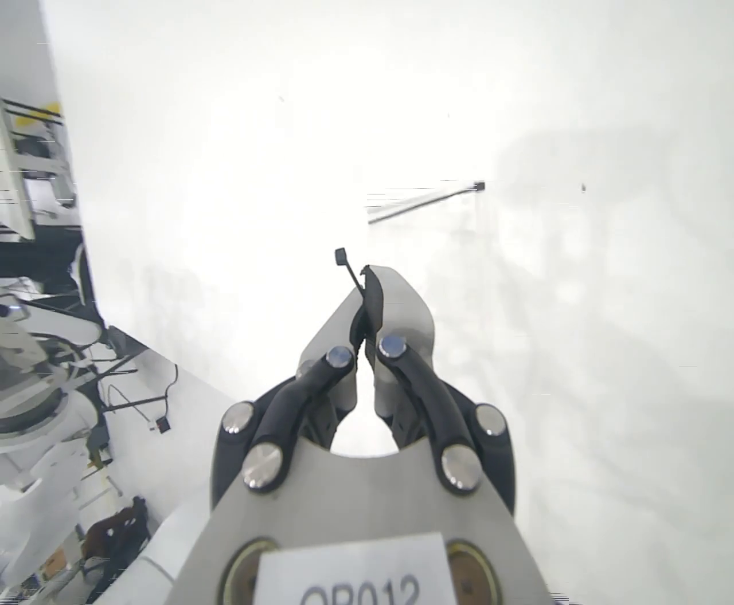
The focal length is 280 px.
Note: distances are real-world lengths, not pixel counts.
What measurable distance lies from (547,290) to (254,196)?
0.270 meters

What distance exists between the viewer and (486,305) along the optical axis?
0.177 meters

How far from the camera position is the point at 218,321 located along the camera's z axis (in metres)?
0.343

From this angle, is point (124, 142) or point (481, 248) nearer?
point (481, 248)

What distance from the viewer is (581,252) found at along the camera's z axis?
5.78 inches

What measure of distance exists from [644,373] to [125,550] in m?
5.112

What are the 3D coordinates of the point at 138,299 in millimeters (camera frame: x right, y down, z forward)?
(-411, 19, 448)

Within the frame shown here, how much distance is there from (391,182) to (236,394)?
34.3 cm

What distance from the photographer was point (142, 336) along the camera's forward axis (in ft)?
1.530

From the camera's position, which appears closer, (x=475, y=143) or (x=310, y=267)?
(x=475, y=143)

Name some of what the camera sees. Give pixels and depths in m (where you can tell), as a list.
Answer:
- white table [230,143]: 0.267 m
- thin black plastic zip tie [348,270]

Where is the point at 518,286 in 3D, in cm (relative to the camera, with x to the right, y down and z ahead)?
(9.4, -0.2, 16.5)

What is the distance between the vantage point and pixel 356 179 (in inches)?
8.12

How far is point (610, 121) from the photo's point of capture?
5.14 inches

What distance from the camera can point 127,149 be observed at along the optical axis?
1.214 ft

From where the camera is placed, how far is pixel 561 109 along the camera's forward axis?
0.139 m

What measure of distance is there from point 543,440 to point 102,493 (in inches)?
226.95

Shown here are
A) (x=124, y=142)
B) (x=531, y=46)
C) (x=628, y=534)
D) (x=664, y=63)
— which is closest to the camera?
(x=664, y=63)
